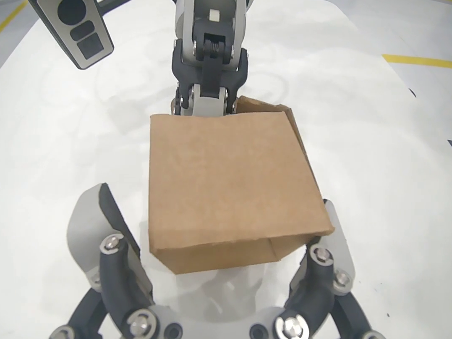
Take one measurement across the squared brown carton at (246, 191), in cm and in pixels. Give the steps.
Physical size ~ 7.9 cm
Edge pixels: (149, 194), (319, 190)
Size in the image = sqrt((319 - 149)**2 + (194 - 190)**2) = 170 px
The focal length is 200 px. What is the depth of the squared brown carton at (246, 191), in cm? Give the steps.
Distance from the camera = focal length * physical size / size in the image = 200 * 7.9 / 170 = 9.3 cm
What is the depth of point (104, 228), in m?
0.08
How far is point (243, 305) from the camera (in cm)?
14.0
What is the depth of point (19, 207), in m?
0.17
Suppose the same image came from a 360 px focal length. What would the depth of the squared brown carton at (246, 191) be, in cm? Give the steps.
Distance from the camera = focal length * physical size / size in the image = 360 * 7.9 / 170 = 16.7 cm
